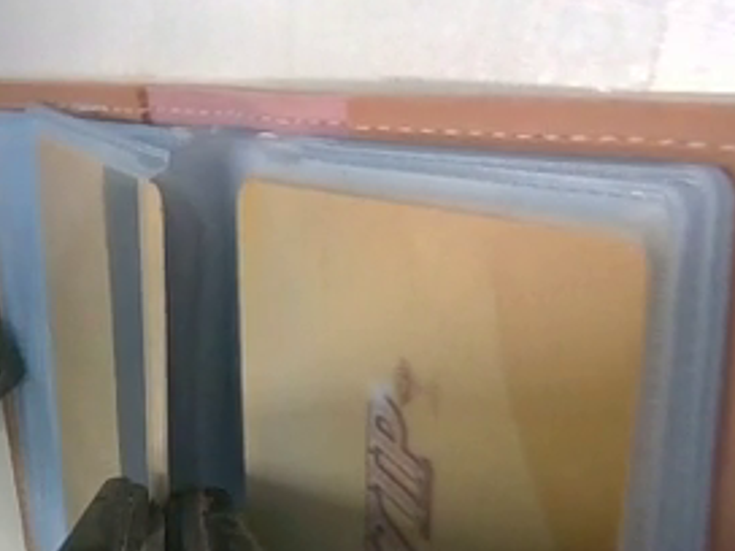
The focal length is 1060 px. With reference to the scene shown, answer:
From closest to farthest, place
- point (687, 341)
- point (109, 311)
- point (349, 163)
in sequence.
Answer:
point (687, 341), point (349, 163), point (109, 311)

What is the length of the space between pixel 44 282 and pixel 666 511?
0.109m

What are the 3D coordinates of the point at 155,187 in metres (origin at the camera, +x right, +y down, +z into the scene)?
(-0.027, -0.011, 0.137)

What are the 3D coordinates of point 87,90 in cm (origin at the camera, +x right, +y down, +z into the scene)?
(-4.4, -2.9, 16.6)

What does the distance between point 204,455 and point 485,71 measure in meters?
0.065

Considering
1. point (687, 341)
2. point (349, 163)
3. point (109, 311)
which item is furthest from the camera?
point (109, 311)

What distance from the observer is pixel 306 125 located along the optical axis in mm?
135

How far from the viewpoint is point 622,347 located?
4.06 inches

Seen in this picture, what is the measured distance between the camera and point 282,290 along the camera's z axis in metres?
0.129

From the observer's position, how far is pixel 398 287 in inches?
4.61

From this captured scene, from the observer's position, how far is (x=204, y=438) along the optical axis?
147 mm

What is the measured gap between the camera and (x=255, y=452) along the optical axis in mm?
140

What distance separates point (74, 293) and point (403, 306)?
69mm

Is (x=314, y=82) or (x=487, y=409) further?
(x=314, y=82)

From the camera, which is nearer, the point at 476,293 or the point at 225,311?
the point at 476,293

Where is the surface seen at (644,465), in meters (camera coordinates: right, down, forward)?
(0.026, 0.018, 0.105)

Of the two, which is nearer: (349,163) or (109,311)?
(349,163)

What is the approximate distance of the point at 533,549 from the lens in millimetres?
113

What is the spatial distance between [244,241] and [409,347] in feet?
0.089

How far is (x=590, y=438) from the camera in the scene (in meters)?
0.107

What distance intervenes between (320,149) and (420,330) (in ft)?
0.084

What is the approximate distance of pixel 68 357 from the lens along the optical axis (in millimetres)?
171

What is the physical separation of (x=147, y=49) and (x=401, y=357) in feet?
0.218
